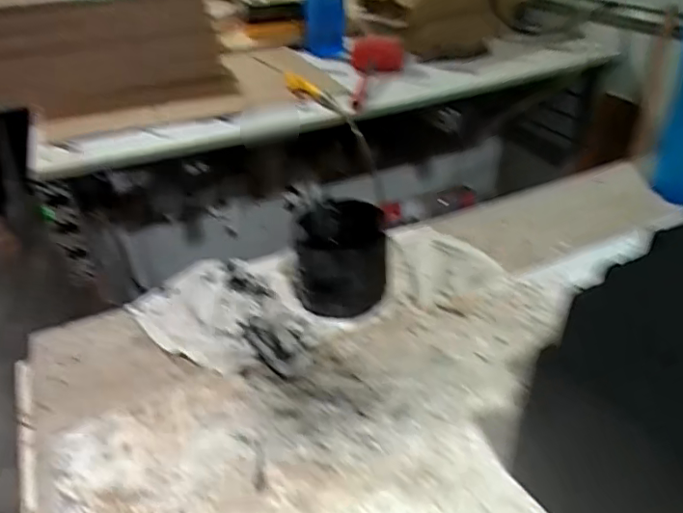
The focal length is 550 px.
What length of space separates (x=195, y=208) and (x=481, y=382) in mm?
1195

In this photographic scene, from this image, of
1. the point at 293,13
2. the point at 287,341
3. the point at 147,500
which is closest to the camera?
the point at 147,500

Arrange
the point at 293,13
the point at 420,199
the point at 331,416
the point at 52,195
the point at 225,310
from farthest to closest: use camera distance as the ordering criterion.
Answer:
1. the point at 420,199
2. the point at 293,13
3. the point at 52,195
4. the point at 225,310
5. the point at 331,416

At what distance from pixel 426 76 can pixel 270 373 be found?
102.5cm

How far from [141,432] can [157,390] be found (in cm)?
4.8

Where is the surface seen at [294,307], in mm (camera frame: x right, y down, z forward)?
(-50, 54, 593)

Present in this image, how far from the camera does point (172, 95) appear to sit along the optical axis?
1.393 metres

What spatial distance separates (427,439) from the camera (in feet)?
1.482

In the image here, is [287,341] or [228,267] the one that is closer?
[287,341]

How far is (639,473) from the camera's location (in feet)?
1.396

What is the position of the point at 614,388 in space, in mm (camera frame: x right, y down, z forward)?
(205, 99, 416)

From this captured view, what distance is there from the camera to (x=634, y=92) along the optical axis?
136.9cm

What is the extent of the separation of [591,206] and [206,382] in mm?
563

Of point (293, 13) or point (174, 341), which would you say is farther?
point (293, 13)

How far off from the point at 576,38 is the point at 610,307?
1216 millimetres

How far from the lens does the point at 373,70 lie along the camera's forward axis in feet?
4.406

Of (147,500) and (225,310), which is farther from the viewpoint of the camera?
(225,310)

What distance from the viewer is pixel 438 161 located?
1.725 m

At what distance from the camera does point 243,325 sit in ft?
1.886

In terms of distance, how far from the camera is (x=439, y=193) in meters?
1.803

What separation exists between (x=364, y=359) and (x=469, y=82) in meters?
0.939

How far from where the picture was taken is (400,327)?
0.567 meters

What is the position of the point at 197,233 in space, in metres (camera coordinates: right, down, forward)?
(-0.398, -0.063, 1.530)
